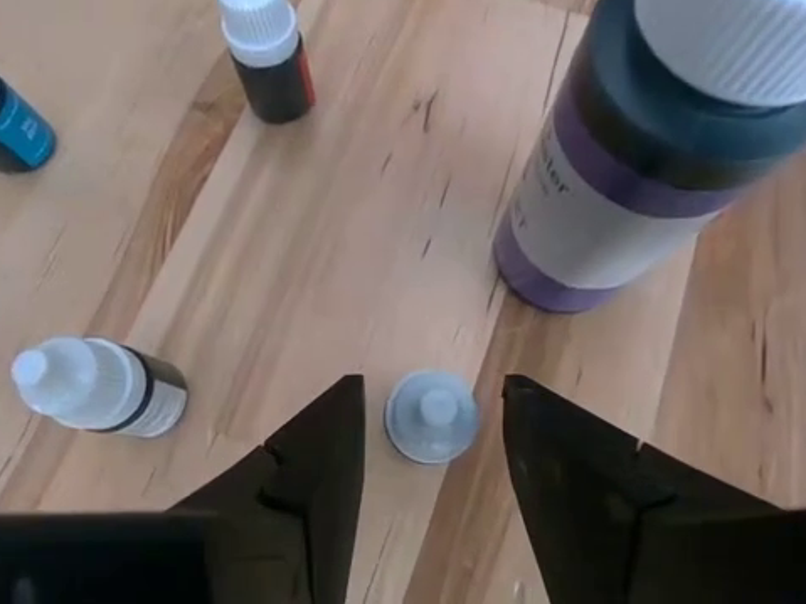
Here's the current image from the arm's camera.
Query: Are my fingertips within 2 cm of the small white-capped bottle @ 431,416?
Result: Yes
